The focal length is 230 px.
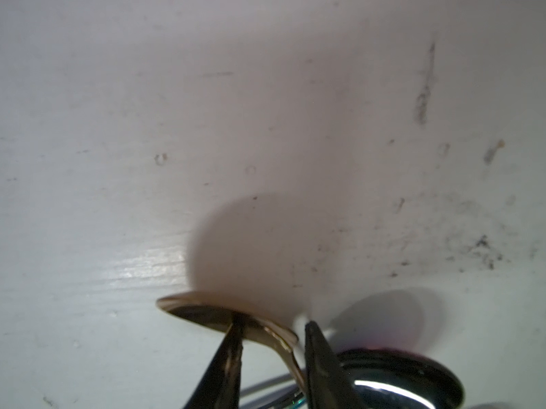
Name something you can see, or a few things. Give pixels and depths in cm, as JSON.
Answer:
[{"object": "gold spoon", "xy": [197, 311], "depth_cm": 8.8}]

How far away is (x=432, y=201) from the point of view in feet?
0.262

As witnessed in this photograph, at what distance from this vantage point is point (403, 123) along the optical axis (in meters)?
0.070

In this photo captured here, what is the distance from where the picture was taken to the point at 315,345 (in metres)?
0.078

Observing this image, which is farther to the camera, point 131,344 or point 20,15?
point 131,344

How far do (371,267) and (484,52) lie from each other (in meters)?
0.070

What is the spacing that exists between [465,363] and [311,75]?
0.137 meters

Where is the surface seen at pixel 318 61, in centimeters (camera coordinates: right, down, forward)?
(1.2, -3.7, 6.3)

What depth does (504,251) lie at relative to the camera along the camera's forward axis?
0.292ft

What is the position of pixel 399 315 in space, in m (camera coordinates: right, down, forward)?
(0.052, 0.043, 0.096)

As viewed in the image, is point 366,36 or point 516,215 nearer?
point 366,36

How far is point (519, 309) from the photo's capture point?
10.0cm

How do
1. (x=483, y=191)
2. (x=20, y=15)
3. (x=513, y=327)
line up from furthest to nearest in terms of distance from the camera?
(x=513, y=327) → (x=483, y=191) → (x=20, y=15)

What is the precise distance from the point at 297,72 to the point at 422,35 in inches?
1.38

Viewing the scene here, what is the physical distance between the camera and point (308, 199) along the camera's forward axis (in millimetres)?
76

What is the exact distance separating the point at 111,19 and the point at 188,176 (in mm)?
40

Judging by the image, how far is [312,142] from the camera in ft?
0.230

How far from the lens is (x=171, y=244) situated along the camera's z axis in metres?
0.078
